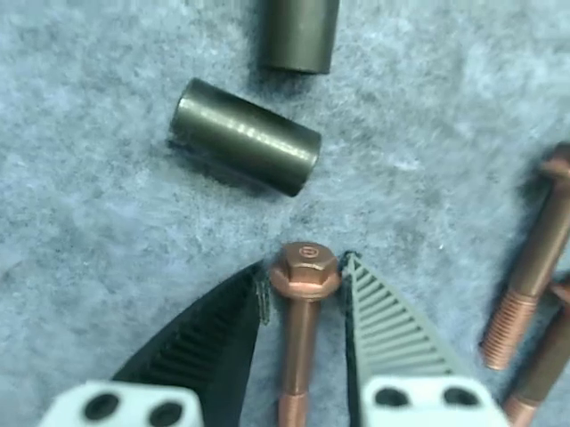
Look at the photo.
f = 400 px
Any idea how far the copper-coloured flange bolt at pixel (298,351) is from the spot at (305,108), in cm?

6.9 centimetres

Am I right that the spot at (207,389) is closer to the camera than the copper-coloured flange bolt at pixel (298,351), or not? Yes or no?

yes

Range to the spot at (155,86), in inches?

4.0 inches

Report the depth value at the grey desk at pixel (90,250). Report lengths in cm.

11.2 centimetres

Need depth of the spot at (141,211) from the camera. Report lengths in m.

0.110 metres

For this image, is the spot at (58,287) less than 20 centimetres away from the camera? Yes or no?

yes

